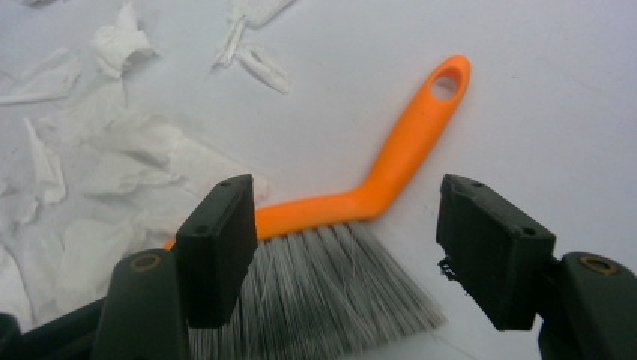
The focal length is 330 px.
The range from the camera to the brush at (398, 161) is 17.5 centimetres.
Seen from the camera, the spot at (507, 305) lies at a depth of 7.0 centimetres.
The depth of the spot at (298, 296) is 15.9 centimetres.
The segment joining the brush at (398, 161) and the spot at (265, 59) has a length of 10.9 centimetres.
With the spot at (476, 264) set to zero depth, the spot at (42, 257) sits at 9.8 centimetres.
